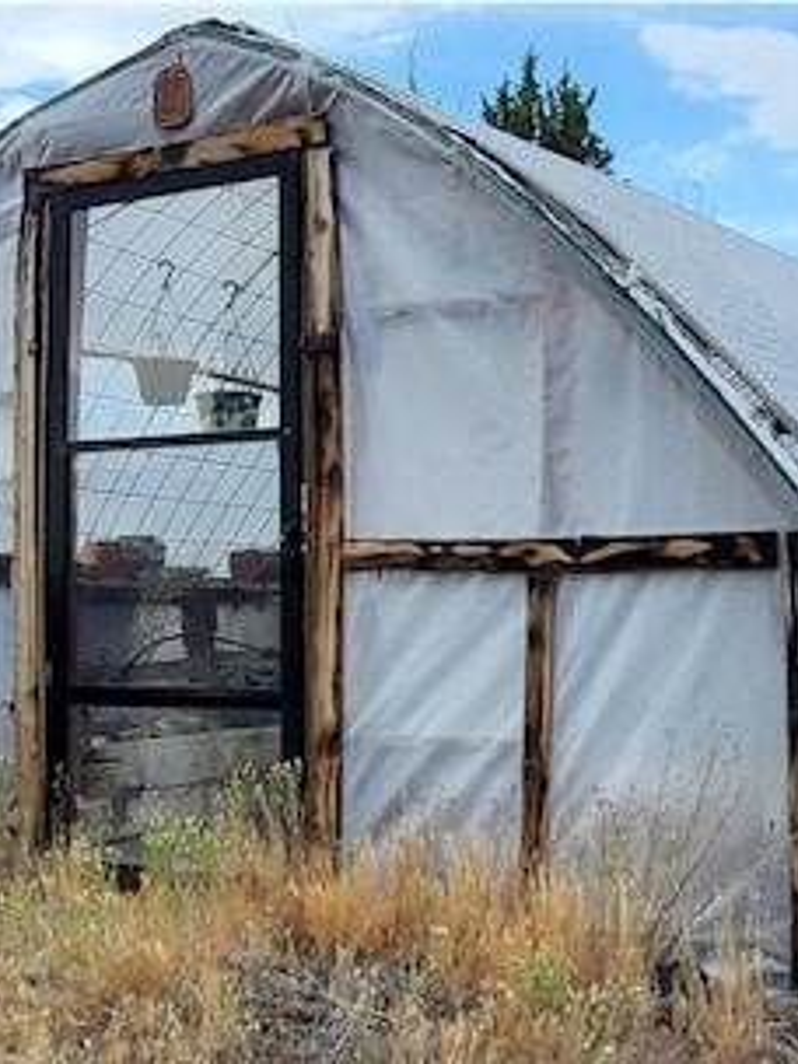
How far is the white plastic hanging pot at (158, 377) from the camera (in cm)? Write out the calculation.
Opposite edges: (129, 363), (197, 363)
Actual size ≈ 24.1 cm
Apparent size = 197 - 129 = 68 px
Focal length ≈ 1610 px
Depth = focal length * actual size / apparent size = 1610 * 24.1 / 68 = 570.6 cm
